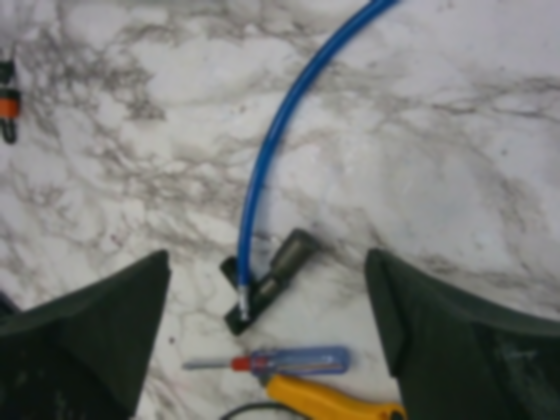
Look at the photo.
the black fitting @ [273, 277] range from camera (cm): 31.5
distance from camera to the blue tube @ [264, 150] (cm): 32.3
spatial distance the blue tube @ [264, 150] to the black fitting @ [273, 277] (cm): 11.8
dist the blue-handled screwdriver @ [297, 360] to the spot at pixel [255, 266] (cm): 9.7
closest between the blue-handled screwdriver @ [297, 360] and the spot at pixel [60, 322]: spot at pixel [60, 322]
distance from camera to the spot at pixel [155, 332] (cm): 13.0
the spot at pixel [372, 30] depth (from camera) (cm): 28.6
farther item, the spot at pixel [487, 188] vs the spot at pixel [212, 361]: spot at pixel [212, 361]
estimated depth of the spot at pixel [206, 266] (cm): 37.5
